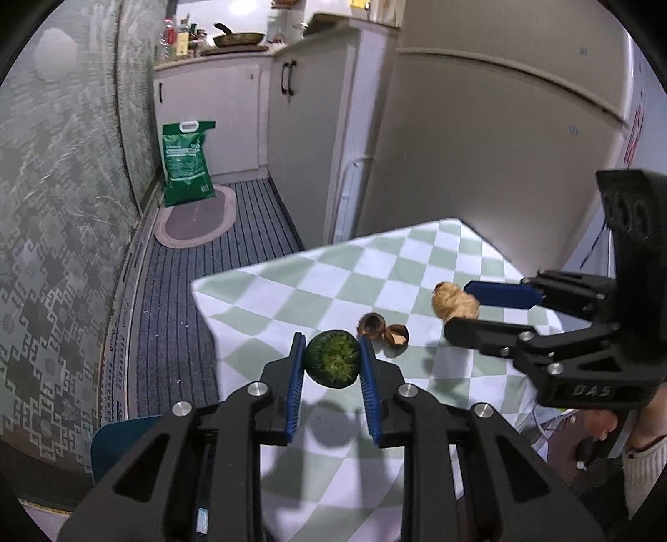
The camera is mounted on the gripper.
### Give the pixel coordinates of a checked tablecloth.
(333, 287)

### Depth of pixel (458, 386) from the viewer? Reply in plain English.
The camera is 14.3 cm from pixel (458, 386).

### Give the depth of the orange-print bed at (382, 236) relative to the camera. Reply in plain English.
I don't see any orange-print bed in this image.

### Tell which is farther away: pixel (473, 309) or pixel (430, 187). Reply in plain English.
It's pixel (430, 187).

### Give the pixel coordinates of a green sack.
(185, 162)

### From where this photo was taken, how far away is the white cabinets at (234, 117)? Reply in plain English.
Approximately 102.7 cm.

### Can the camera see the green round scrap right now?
yes

